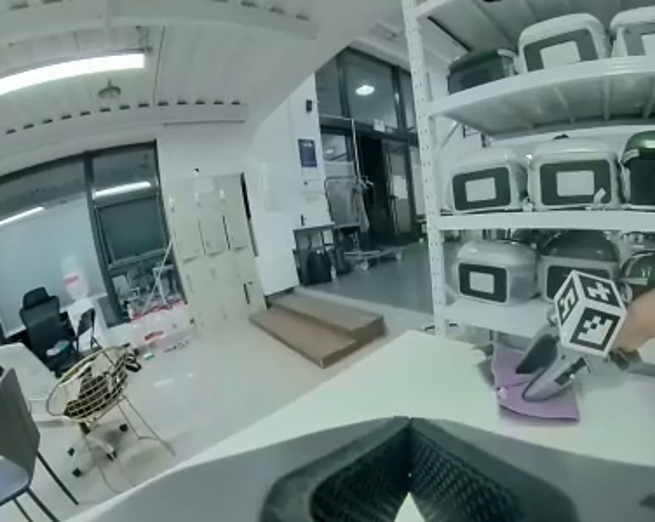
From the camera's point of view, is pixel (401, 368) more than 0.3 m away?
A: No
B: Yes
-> B: Yes
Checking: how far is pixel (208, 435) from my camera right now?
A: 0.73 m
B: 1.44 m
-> B: 1.44 m
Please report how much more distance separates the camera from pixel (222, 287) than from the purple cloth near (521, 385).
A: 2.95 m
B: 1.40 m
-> A: 2.95 m
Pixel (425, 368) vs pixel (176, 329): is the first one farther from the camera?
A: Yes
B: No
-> B: No
